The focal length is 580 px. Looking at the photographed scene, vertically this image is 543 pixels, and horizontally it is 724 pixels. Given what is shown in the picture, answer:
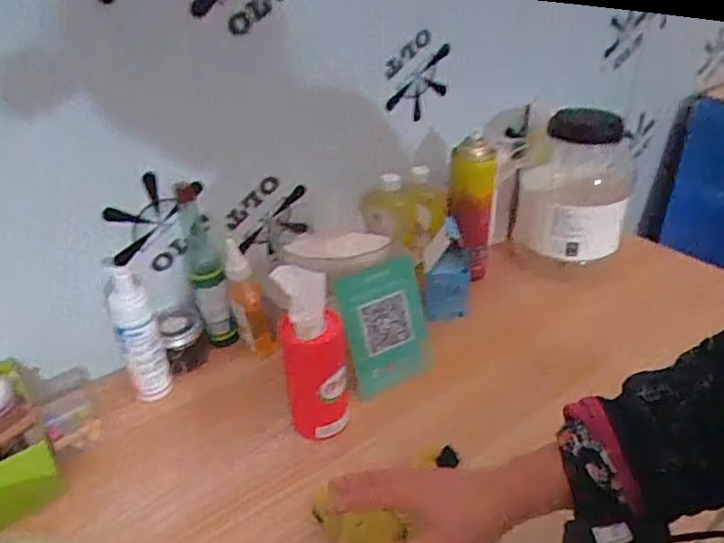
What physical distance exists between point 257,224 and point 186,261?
117mm

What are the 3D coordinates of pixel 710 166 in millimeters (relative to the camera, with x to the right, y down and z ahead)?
(808, -244, 1349)

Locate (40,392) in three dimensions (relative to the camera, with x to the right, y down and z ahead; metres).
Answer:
(-0.384, 0.145, 0.694)

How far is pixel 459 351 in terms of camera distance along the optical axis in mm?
795

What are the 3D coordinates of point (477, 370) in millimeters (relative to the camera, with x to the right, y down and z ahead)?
(155, 133, 785)

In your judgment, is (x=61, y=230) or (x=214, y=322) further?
(x=214, y=322)

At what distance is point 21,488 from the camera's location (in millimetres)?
574

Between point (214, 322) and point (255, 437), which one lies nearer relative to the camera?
point (255, 437)

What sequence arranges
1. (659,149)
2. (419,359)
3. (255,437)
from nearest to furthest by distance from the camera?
(255,437) < (419,359) < (659,149)

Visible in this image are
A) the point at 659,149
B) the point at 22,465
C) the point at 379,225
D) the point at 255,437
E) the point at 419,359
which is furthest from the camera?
the point at 659,149

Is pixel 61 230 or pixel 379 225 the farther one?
pixel 379 225

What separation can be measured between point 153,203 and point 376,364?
340 millimetres

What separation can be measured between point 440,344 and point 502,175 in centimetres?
33.0

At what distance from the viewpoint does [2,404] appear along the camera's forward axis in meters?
0.637

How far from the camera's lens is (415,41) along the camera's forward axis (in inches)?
34.94

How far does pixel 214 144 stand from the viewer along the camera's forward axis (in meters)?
0.980

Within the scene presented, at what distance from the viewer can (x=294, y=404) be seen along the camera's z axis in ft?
2.138

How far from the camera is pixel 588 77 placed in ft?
3.927

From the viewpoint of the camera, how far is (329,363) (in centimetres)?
64.4

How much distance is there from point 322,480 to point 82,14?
566 millimetres

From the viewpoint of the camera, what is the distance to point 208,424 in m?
0.701

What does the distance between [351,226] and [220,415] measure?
329 millimetres

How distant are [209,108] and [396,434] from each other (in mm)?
519
